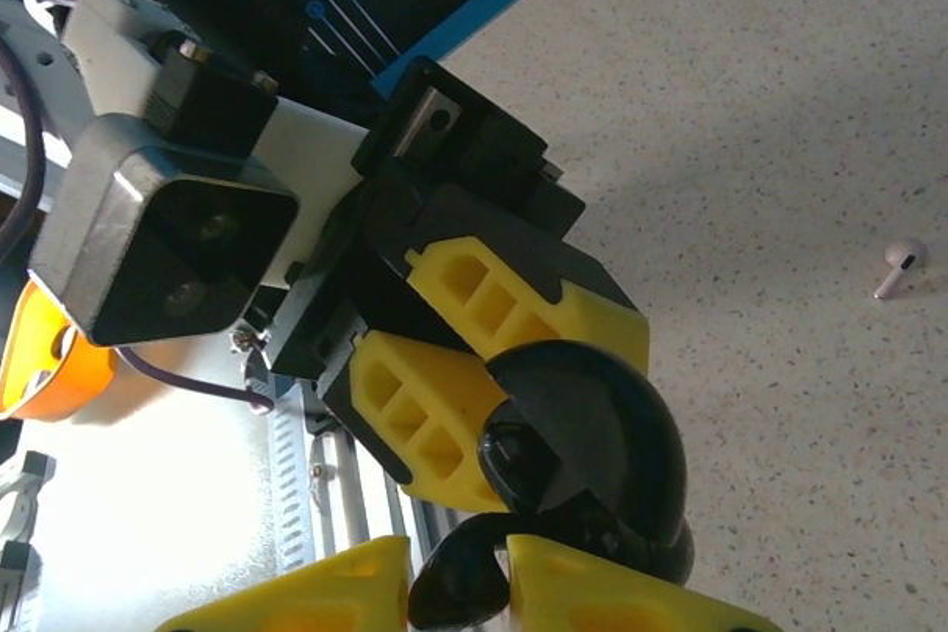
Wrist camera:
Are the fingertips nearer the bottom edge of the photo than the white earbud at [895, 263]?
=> Yes.
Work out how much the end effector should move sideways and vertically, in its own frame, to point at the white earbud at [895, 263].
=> Right: 21.6 centimetres and down: 2.6 centimetres.
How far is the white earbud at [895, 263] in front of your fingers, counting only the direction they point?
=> 21.5 centimetres.
